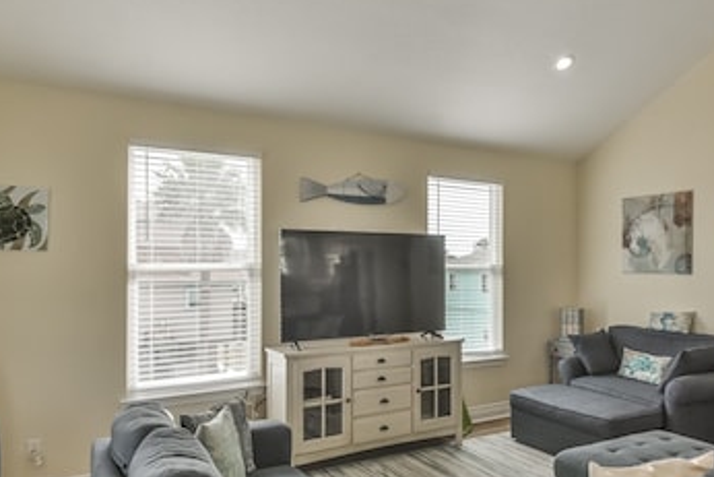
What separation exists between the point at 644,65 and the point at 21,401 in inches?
193

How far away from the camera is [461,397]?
186 inches

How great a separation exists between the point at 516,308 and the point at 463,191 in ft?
4.02

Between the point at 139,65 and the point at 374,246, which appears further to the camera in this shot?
the point at 374,246

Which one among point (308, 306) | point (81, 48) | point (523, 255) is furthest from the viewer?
point (523, 255)

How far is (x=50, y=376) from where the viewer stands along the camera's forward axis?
397cm

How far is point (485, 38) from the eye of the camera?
159 inches

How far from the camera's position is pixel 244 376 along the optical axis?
176 inches

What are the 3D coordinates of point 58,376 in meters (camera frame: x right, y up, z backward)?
(-1.77, -0.85, -3.99)

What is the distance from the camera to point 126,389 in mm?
4156

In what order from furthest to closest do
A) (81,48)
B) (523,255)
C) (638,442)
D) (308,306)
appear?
(523,255) → (308,306) → (81,48) → (638,442)

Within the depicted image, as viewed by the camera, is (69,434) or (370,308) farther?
(370,308)

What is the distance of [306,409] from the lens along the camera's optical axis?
419cm

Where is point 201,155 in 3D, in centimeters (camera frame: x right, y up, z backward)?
(-104, 56, -446)

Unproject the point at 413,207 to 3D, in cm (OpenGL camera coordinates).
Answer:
(51, 26, -518)

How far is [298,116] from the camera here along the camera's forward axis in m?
4.68

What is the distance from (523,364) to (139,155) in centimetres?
370

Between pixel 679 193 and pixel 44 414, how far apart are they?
16.1 feet

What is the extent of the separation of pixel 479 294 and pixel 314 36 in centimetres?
278

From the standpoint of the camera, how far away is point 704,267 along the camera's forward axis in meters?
4.67

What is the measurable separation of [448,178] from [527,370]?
198 cm

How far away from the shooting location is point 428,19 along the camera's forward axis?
3819 mm
